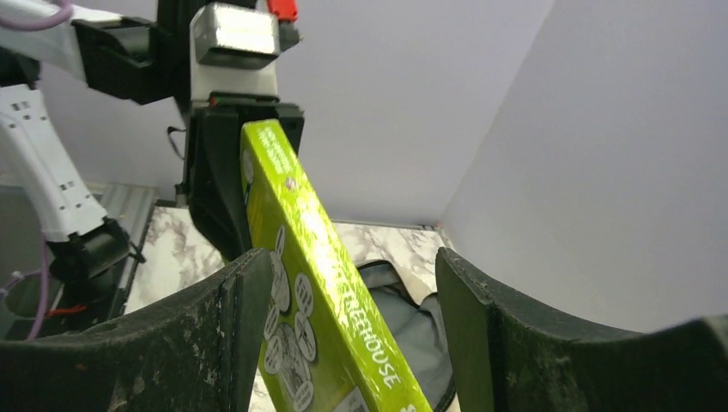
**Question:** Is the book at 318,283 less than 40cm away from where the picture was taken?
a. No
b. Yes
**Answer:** b.

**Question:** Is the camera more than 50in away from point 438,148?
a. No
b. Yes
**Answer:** a.

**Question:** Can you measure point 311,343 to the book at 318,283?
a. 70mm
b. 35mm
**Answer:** b.

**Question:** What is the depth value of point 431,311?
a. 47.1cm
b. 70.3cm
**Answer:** b.

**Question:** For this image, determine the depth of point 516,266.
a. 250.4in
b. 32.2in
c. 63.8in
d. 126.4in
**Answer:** b.

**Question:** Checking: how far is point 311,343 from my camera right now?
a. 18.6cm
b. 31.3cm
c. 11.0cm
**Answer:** a.

